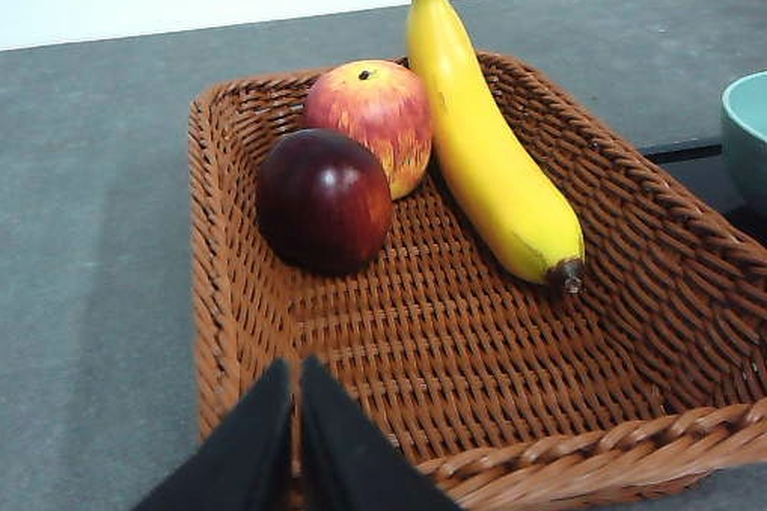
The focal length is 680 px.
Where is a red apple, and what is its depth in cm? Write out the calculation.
Pixel: (372, 100)
Edges: (327, 72), (429, 157)
Apparent size = √((429 − 327)² + (157 − 72)²) = 133 px
Physical size ≈ 7.0 cm
Depth = focal length × physical size / apparent size = 680 × 7.0 / 133 = 35.8 cm
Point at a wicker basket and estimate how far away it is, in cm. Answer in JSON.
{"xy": [534, 400], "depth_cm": 25.8}
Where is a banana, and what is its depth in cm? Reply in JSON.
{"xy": [523, 219], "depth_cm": 29.3}
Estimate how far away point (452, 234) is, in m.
0.347
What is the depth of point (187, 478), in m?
0.082
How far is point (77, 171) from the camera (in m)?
0.454
